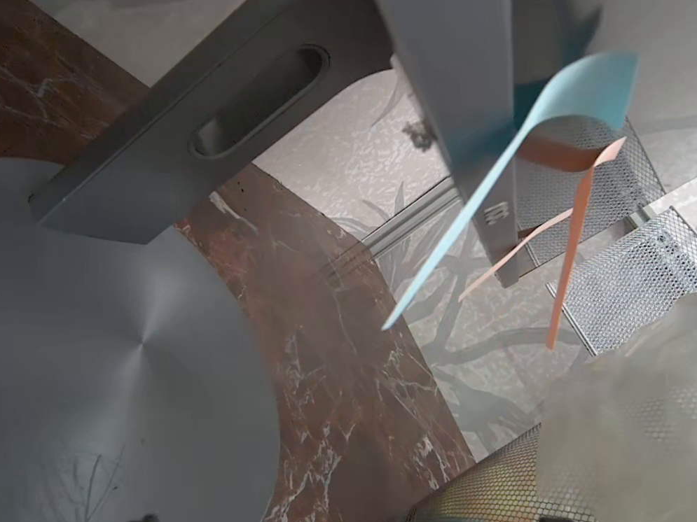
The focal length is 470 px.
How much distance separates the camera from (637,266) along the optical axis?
27.37 inches

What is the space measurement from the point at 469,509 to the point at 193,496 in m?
0.187

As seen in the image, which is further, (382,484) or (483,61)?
(382,484)

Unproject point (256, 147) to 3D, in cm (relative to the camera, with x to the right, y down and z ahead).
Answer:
(-4.4, -5.1, 22.8)

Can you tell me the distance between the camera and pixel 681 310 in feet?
0.980

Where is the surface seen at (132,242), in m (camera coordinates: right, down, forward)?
(-0.117, -0.009, 0.255)

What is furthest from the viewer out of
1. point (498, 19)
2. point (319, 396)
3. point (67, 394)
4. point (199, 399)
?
point (319, 396)

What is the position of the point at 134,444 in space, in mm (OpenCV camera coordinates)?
(-88, 71, 190)

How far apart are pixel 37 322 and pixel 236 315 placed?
5.32 inches

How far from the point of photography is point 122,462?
0.182 m

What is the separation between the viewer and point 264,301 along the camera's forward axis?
386 mm

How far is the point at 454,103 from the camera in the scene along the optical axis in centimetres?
7.8

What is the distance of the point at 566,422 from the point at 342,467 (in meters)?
0.158

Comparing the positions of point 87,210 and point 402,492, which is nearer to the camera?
point 87,210

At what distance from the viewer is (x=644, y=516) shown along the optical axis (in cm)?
22.1

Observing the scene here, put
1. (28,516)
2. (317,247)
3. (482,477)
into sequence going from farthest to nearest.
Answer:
(317,247) > (482,477) > (28,516)

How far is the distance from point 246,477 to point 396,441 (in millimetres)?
253

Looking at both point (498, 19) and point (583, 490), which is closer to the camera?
point (498, 19)

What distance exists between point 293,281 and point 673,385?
31.0 centimetres

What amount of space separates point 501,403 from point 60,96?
2.262 feet

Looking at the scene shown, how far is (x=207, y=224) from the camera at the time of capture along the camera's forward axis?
373 mm

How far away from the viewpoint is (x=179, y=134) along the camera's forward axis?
0.197 metres

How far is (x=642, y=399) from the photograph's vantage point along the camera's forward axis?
26.1 centimetres
